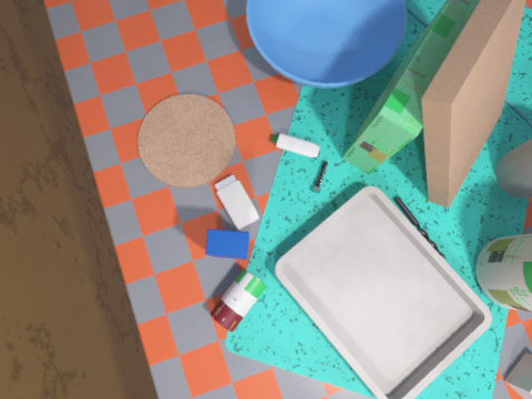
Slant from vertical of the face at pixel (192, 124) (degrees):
90°
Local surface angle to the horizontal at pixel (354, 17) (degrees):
35°
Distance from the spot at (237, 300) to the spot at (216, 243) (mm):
66 mm
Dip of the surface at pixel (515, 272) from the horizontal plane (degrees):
90°
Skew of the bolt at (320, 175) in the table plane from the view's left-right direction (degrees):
70°
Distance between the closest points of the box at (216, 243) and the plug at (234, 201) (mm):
8 mm
